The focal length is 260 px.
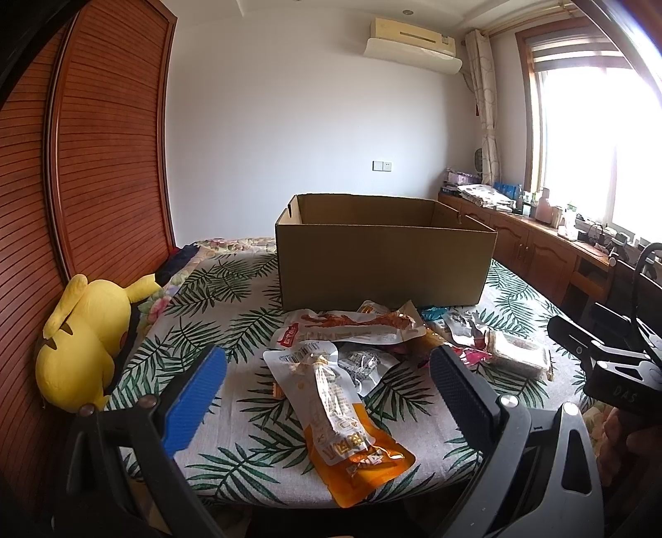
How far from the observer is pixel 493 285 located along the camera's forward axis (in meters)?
0.415

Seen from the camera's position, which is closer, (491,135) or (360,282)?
(360,282)

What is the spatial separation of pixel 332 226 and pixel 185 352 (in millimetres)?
228

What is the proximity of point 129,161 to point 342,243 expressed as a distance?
0.990 metres

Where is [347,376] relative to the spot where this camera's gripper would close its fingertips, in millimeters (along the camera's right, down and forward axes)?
(17, 55, 81)

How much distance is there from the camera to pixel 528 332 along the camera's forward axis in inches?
11.18

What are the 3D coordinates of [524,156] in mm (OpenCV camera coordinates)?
(1520, -919, 1381)

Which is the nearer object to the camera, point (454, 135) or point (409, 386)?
point (409, 386)

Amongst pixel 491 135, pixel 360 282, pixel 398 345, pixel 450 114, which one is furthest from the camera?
pixel 450 114

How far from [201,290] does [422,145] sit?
87.63 inches

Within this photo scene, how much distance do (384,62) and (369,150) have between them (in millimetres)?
870

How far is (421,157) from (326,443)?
7.694ft

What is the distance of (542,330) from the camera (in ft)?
0.929

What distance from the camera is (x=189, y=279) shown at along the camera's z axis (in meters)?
0.416

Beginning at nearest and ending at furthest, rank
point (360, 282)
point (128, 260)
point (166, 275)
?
point (360, 282)
point (166, 275)
point (128, 260)

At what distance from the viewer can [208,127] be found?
166.4 centimetres

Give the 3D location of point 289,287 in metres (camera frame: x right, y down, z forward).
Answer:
(-0.051, 0.017, 0.326)

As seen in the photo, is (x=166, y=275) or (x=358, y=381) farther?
(x=166, y=275)

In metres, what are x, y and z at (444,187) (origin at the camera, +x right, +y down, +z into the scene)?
(1.069, -0.813, 2.095)

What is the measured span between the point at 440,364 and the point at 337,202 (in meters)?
0.445

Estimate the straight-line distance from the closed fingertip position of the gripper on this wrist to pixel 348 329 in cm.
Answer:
14.5

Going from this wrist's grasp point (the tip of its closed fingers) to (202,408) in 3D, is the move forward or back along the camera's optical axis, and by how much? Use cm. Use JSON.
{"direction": "back", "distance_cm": 5.1}

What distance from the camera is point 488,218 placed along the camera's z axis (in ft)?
4.996

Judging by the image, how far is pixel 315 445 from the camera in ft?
0.530

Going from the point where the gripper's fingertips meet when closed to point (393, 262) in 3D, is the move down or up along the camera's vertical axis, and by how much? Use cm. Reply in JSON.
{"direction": "up", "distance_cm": 5.0}

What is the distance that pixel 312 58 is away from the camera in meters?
1.518

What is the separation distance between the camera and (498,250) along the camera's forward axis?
1449 mm
